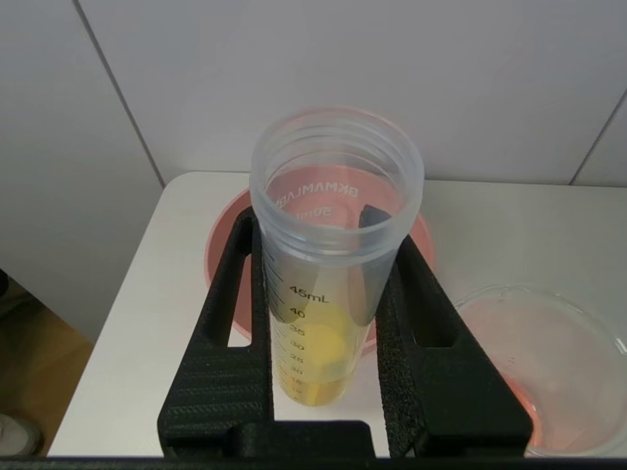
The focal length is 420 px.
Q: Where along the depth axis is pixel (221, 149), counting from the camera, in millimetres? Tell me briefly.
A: The camera is separated from pixel (221, 149) by 405 millimetres.
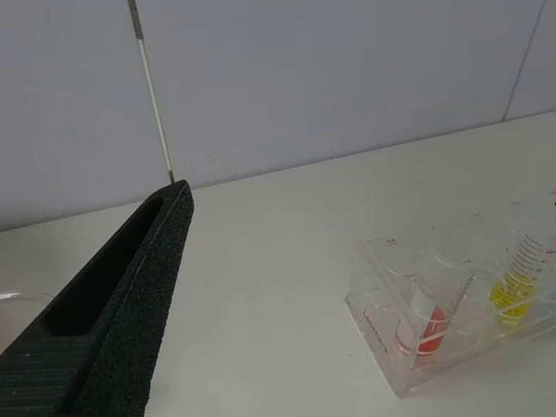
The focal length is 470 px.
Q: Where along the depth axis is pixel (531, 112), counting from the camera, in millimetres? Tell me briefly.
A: The camera is separated from pixel (531, 112) by 562 millimetres.
